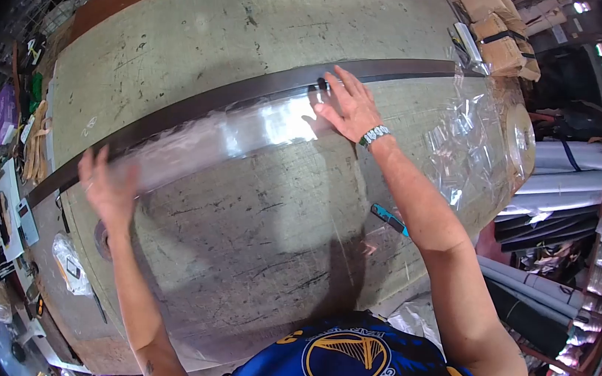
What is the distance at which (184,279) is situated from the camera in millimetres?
410

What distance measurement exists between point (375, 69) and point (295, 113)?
0.854 ft

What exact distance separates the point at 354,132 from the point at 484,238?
97.05 inches

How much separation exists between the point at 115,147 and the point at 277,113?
1.200 feet

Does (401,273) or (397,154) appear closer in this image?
(397,154)

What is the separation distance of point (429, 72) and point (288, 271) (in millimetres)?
685

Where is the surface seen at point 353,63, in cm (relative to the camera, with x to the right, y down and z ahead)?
(12.8, -30.8, 48.7)

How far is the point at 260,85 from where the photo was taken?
1.435ft

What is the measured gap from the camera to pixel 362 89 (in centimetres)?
40.7

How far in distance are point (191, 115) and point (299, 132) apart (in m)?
0.225

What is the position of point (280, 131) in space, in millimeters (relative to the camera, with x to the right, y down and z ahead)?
(-42, -114, 448)

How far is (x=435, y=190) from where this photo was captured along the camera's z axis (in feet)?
1.017

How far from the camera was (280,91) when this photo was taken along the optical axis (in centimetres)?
44.6

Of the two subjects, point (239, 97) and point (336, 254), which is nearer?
point (239, 97)

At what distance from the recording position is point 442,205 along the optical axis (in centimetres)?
29.4

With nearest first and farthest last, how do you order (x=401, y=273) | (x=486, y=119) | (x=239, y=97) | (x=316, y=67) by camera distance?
(x=239, y=97)
(x=316, y=67)
(x=401, y=273)
(x=486, y=119)

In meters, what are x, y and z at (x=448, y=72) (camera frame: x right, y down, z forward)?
(0.484, -0.389, 0.565)

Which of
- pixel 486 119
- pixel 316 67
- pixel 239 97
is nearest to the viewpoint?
pixel 239 97

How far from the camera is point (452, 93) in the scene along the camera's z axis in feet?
1.872

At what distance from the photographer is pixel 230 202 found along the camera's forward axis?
43.4 centimetres

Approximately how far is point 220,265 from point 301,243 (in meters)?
0.179

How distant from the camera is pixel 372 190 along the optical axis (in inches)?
20.18
